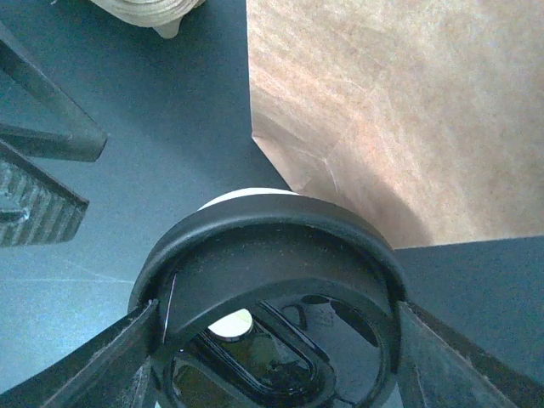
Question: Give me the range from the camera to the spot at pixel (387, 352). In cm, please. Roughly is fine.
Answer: The spot at pixel (387, 352) sits about 9 cm away.

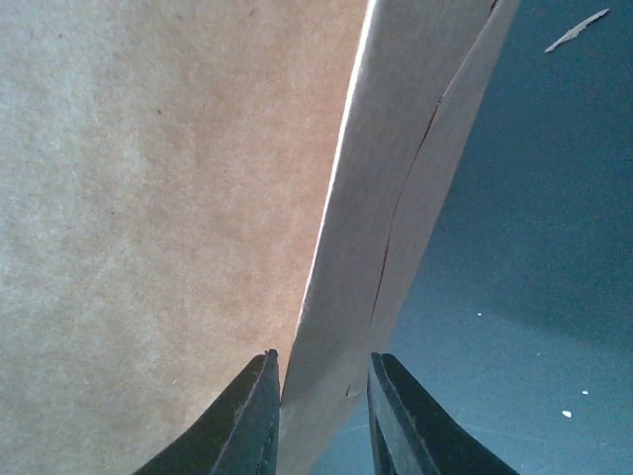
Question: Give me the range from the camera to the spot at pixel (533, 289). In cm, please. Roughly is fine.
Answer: The spot at pixel (533, 289) sits about 26 cm away.

